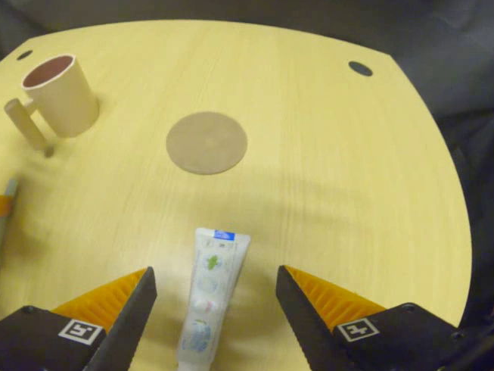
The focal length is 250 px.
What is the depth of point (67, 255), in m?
0.195
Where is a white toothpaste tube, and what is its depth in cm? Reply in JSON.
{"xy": [219, 246], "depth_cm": 18.4}
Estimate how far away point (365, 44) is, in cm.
42.0
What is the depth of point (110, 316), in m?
0.090
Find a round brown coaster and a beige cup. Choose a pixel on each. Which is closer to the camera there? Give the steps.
Round brown coaster: pixel (206, 136), depth: about 25.9 cm
Beige cup: pixel (54, 83), depth: about 19.2 cm
Compare the depths: 19.2 < 25.9
Closer to the camera: beige cup
